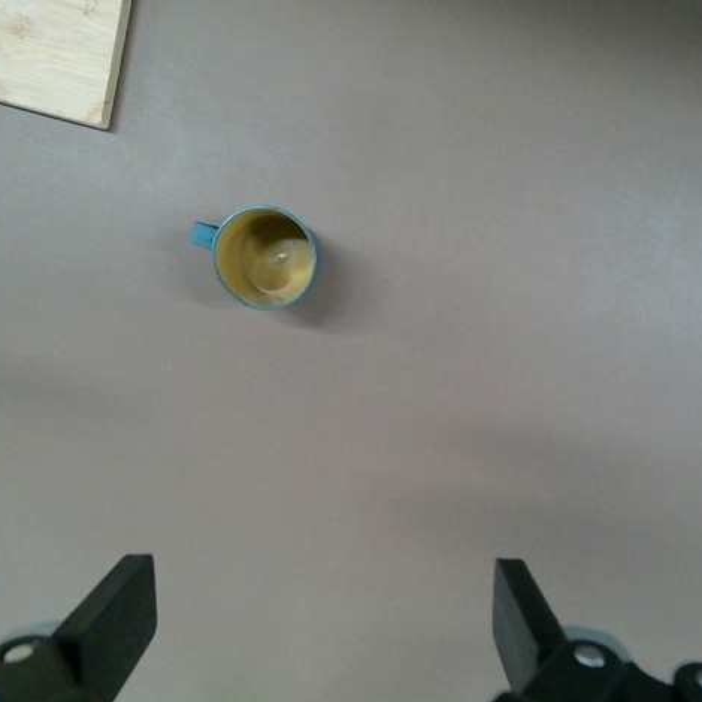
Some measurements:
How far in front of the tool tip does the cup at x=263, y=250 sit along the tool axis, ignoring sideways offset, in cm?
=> Something like 40.6 cm.
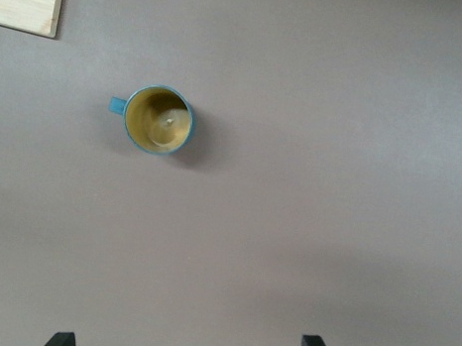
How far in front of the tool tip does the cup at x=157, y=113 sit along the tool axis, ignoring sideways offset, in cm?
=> Something like 40.7 cm.
